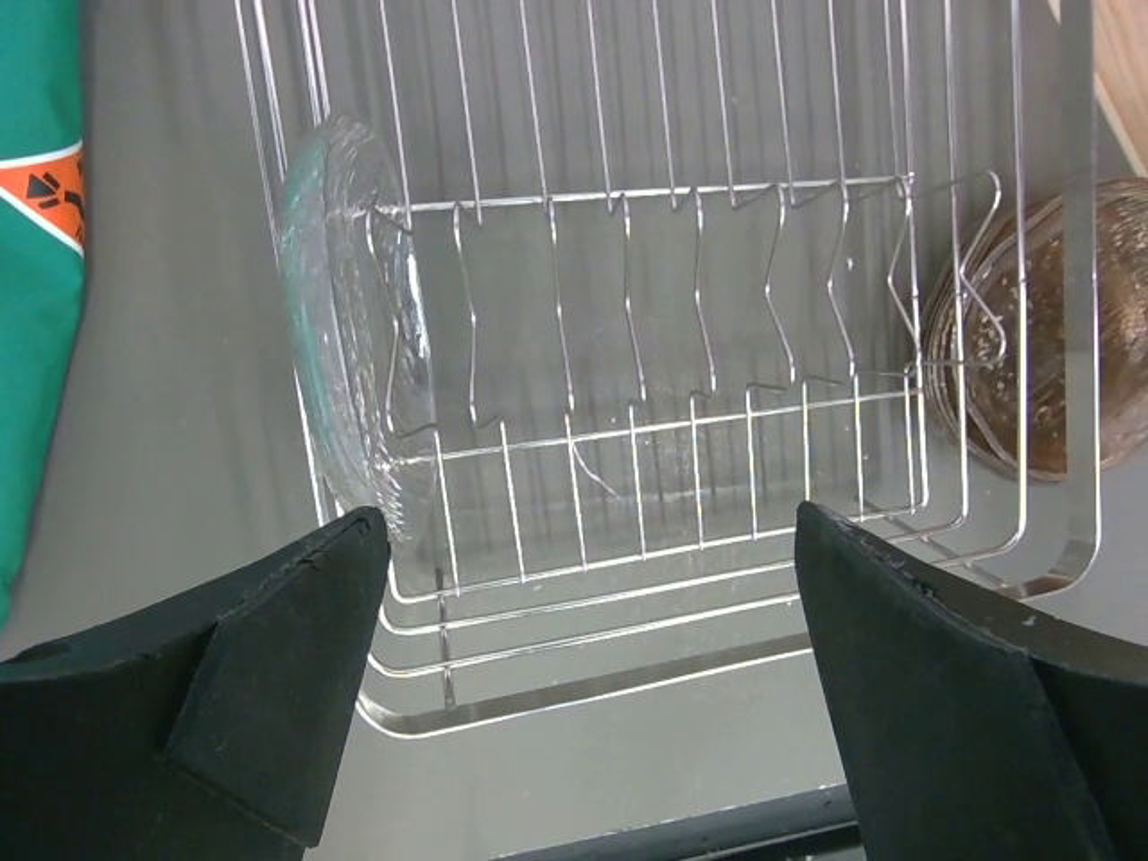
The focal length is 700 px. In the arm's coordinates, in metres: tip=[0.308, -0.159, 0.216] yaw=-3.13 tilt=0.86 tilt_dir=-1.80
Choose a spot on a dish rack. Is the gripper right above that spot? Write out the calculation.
Dish rack: pixel (687, 214)
Going straight down, the gripper lands at: (485, 454)
Gap right in the image ≈ 0.102 m
Gap up in the image ≈ 0.119 m
Image right, in the arm's axes = (cos(yaw), sin(yaw)) = (cos(-3.13), sin(-3.13)) = (-1.000, -0.012)
Image up, in the arm's axes = (-sin(yaw), cos(yaw)) = (0.012, -1.000)
Move = gap right · image right + gap up · image up = 0.102 · (-1.000, -0.012) + 0.119 · (0.012, -1.000) = (-0.101, -0.120) m
Target = tip + move = (0.308, -0.159) + (-0.101, -0.120) = (0.207, -0.279) m
Distance to move = √((-0.101)² + (-0.120)²) = 0.157 m
Lined up (within 0.02 m)? 0.157 ≥ 0.02, so no
